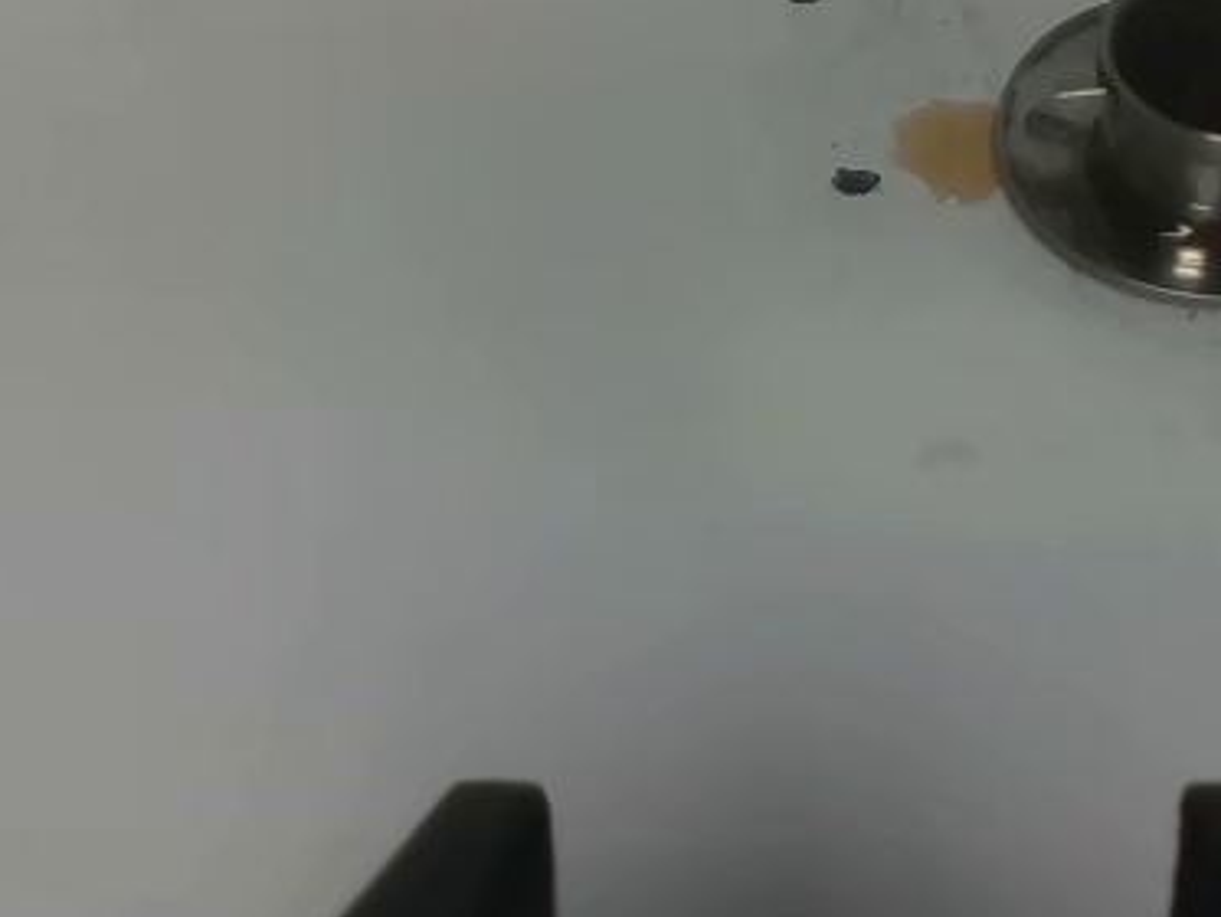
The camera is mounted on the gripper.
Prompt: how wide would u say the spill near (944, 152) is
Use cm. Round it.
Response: 2 cm

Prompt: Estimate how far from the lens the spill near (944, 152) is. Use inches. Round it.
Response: 18 in

